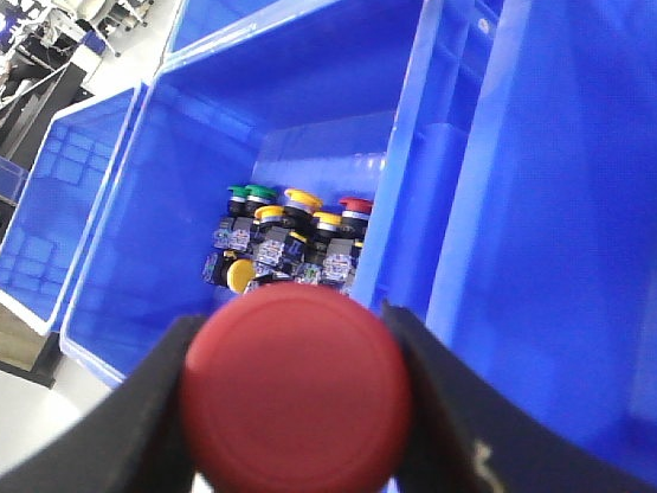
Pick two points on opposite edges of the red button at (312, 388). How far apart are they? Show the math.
Actual size: about 3.6 cm
Edge pixels: (181, 388), (408, 388)
Apparent size = 408 - 181 = 227 px
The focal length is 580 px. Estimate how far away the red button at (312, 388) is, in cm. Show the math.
Depth = focal length * actual size / apparent size = 580 * 3.6 / 227 = 9.2 cm
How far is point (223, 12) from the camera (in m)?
0.711
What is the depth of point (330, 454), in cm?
8.9
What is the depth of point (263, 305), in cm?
10.4
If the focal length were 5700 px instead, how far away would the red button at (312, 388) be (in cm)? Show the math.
Depth = focal length * actual size / apparent size = 5700 * 3.6 / 227 = 90.4 cm
